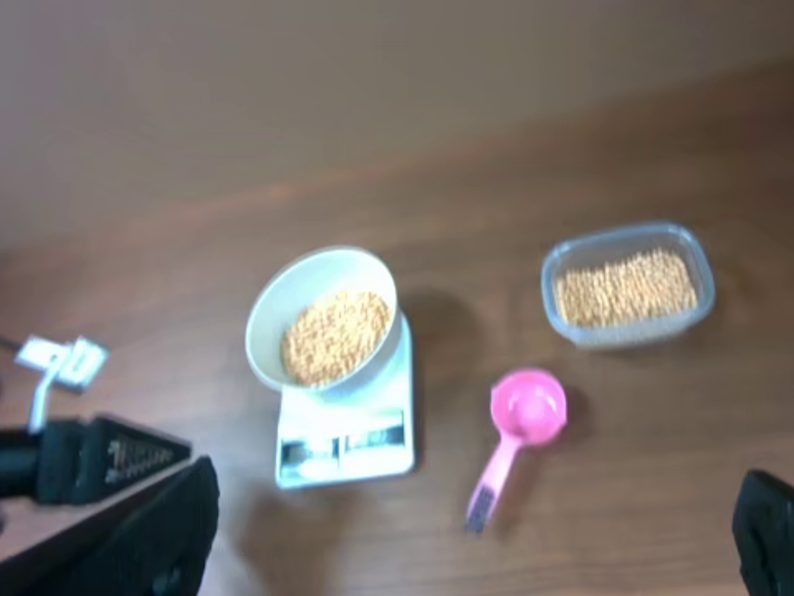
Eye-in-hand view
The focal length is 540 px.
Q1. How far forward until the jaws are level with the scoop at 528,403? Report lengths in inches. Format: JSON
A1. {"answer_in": 14.7}

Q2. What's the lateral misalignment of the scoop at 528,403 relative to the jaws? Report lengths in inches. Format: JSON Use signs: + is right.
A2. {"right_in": 1.9}

